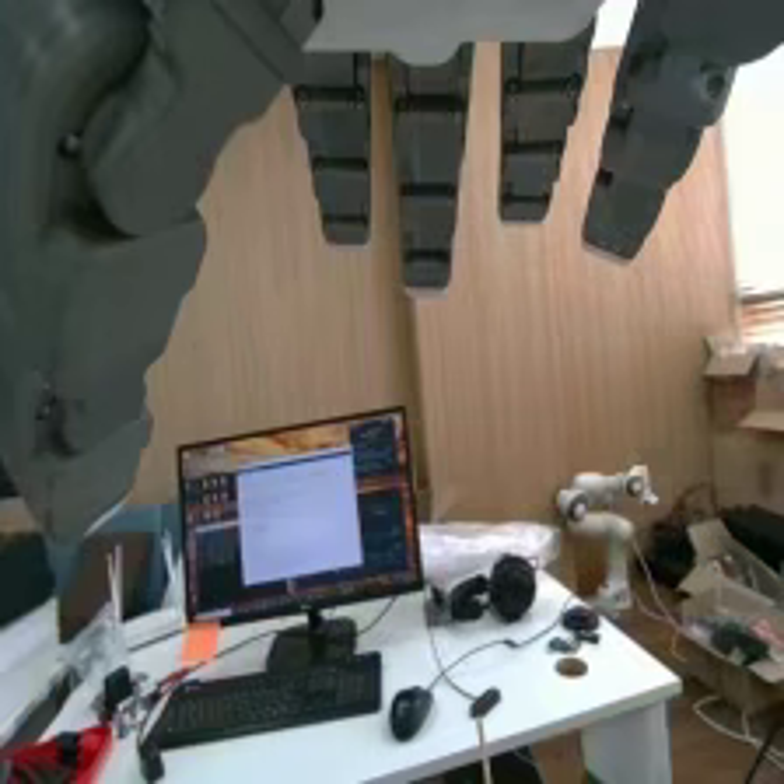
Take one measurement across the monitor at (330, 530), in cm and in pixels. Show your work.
Physical span ≈ 52.7 cm
Edges: (185, 544), (415, 523)
Apparent span = sqrt((415 - 185)^2 + (544 - 523)^2) = 231 px
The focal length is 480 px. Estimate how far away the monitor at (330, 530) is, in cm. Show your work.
Depth = focal length * physical span / apparent span = 480 * 52.7 / 231 = 109.5 cm
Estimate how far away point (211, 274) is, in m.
2.67
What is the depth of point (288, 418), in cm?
273.3
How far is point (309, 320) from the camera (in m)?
2.77
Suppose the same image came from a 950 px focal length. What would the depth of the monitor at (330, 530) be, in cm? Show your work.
Depth = focal length * physical span / apparent span = 950 * 52.7 / 231 = 216.7 cm
